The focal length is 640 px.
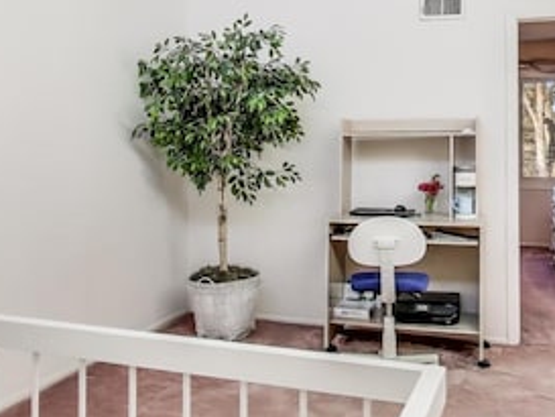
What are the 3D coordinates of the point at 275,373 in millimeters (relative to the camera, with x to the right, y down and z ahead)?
(-2, 340, 1406)

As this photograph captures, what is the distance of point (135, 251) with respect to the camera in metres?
3.82

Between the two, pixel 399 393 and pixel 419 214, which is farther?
pixel 419 214

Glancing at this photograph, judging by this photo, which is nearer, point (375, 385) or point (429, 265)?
point (375, 385)

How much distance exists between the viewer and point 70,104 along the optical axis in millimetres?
3204

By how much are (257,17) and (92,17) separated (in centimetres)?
121

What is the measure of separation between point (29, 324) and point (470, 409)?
2.04 meters

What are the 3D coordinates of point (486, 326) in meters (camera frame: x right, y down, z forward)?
(1.24, 0.68, 3.87)

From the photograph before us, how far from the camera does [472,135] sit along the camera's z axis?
12.1ft

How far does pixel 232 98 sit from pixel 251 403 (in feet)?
5.16

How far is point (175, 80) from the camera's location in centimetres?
346

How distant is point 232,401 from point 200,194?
164 centimetres

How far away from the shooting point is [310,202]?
4.16 metres

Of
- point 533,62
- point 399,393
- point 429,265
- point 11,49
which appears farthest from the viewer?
point 533,62

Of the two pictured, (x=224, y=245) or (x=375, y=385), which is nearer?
(x=375, y=385)

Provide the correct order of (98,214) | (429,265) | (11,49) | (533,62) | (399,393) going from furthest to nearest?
(533,62)
(429,265)
(98,214)
(11,49)
(399,393)

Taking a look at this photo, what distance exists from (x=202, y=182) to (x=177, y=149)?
265 millimetres

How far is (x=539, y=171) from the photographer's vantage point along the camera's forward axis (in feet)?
22.0

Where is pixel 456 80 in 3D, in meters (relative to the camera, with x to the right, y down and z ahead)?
(1.09, -0.78, 3.77)

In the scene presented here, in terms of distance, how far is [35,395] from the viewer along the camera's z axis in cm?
161

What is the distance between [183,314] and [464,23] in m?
2.60

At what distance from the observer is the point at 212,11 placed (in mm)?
4230

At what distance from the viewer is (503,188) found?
12.3 ft
